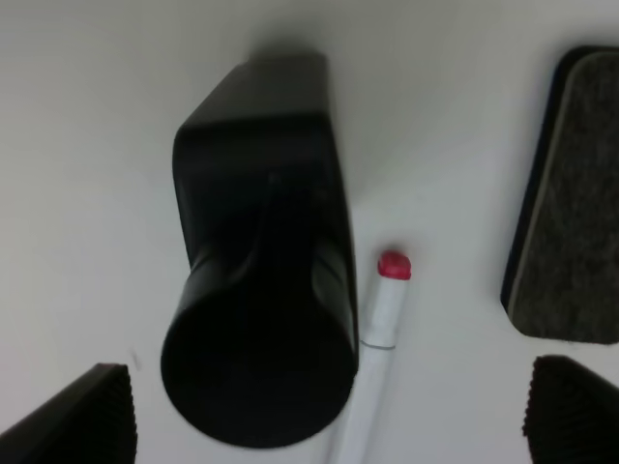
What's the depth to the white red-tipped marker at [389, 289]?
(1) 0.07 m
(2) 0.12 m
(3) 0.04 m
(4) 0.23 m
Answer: 4
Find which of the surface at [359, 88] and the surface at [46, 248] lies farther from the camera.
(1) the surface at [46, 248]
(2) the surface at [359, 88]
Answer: 1
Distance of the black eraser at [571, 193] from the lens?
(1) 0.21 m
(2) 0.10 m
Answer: 1
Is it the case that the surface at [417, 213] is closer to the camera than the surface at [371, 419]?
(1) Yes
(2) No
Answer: 1
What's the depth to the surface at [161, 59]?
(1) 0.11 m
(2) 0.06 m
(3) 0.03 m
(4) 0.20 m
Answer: 4
